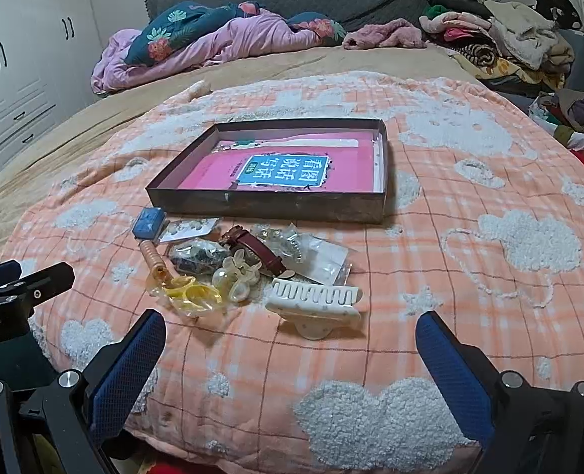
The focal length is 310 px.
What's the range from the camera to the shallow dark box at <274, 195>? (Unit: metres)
I'd estimate 0.333 metres.
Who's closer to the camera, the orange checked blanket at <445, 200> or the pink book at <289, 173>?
Going with the orange checked blanket.
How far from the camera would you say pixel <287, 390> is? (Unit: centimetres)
Estimated at 22.1 centimetres.
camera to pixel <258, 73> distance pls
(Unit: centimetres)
It's about 106.5 centimetres away.
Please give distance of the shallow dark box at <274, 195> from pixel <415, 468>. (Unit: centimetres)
The distance is about 30.3 centimetres.
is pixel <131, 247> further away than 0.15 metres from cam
Yes
